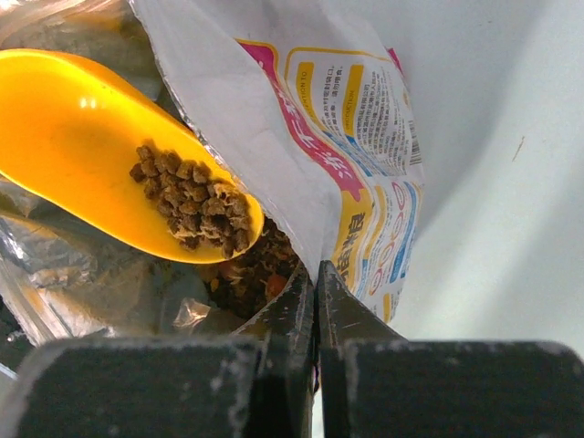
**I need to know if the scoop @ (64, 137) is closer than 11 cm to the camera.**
no

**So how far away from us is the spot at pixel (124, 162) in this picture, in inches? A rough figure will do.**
7 in

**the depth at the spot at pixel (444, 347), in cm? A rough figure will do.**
3 cm

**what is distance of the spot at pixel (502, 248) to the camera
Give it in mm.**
375 mm

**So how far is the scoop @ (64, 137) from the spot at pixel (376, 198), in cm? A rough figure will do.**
13 cm

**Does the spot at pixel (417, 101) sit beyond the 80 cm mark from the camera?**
no

